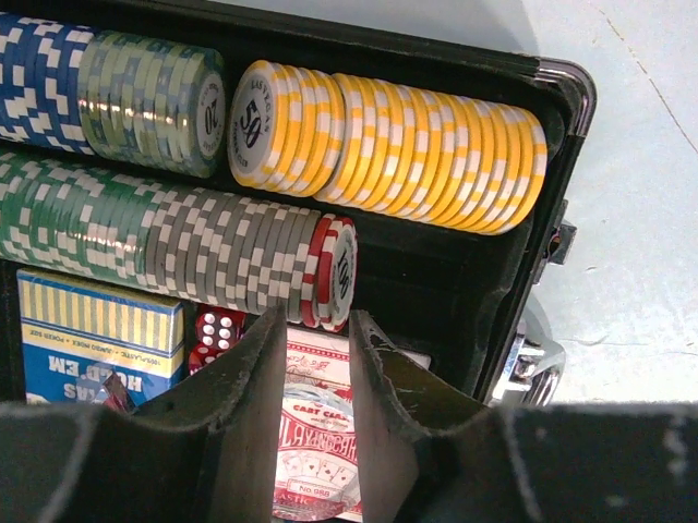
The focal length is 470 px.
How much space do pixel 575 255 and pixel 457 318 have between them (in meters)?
0.06

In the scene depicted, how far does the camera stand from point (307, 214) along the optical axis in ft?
0.50

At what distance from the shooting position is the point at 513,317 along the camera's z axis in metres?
0.16

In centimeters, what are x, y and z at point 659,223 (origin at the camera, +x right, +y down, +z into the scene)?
(11.4, -1.4, 17.9)

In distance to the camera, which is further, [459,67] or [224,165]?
[224,165]

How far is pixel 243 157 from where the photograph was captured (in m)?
0.15

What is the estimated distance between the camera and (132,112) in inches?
5.13

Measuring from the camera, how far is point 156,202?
0.15 m

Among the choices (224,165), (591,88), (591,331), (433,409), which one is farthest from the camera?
(591,331)

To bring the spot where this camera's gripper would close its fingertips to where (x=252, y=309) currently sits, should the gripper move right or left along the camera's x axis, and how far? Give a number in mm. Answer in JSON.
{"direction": "left", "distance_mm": 21}

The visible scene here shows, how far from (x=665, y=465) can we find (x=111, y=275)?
0.16m

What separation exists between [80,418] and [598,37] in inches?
7.20

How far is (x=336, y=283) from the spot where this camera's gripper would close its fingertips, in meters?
0.01

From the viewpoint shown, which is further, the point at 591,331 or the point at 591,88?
the point at 591,331

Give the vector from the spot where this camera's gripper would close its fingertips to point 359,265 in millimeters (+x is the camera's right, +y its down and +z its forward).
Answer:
(15, -17, 33)

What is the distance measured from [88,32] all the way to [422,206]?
0.366 feet

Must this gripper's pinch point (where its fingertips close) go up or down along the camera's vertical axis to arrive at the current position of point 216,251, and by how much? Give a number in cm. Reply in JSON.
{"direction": "up", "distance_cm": 2.1}

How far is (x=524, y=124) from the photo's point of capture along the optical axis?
0.437 feet

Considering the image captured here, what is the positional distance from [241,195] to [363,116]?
2.14 inches

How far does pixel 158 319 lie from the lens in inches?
6.88

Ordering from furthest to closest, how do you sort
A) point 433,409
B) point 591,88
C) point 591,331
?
point 591,331, point 591,88, point 433,409

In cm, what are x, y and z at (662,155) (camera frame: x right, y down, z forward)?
(11.0, -3.7, 17.1)

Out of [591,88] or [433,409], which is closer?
[433,409]

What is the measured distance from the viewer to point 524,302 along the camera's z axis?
6.12 inches

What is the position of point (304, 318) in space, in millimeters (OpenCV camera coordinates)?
(-15, 19, 152)

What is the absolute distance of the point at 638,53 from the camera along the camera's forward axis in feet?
0.53

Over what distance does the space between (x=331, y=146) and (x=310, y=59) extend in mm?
30
